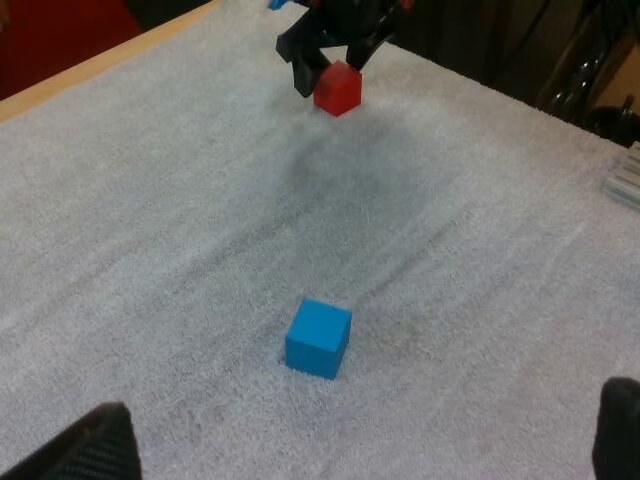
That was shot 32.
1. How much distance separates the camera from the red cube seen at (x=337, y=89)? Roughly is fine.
60 cm.
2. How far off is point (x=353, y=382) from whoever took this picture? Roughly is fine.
43 cm.
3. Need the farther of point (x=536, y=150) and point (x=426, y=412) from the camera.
Point (x=536, y=150).
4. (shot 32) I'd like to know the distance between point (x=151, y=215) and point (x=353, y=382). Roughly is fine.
23 cm.
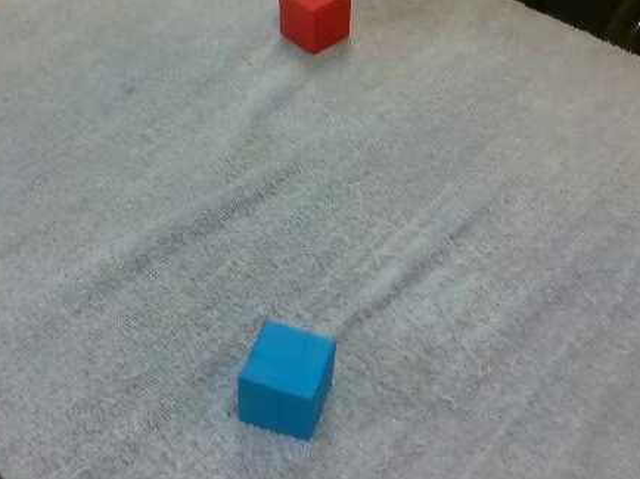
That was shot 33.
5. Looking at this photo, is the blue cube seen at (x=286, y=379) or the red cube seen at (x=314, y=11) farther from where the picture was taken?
The red cube.
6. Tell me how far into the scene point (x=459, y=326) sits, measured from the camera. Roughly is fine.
48 cm.
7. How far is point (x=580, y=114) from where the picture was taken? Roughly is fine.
59 cm.
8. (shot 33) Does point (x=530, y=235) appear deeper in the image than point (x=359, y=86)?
No.
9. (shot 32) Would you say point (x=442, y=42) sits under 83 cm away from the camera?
No.
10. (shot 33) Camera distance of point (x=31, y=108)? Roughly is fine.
58 cm.
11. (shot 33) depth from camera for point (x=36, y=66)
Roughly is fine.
61 cm.
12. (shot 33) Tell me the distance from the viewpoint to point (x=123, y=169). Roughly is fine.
55 cm.
